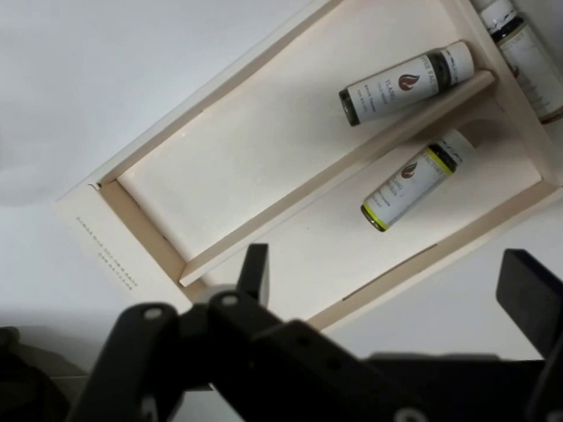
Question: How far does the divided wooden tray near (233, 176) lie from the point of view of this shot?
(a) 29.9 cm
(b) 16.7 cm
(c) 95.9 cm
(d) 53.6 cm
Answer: (a)

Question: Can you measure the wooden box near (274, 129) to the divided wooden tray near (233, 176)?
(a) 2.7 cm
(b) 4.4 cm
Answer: (b)

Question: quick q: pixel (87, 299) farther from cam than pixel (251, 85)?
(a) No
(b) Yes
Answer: (b)

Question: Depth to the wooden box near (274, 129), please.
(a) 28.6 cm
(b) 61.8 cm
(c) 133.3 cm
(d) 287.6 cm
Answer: (a)

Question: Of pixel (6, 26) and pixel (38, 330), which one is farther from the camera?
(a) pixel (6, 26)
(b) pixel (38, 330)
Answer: (b)

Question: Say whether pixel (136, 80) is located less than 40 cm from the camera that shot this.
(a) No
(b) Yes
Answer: (b)

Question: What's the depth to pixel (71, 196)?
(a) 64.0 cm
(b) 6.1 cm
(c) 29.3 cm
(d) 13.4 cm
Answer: (c)

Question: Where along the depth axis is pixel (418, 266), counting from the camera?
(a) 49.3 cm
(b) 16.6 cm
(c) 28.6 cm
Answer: (c)

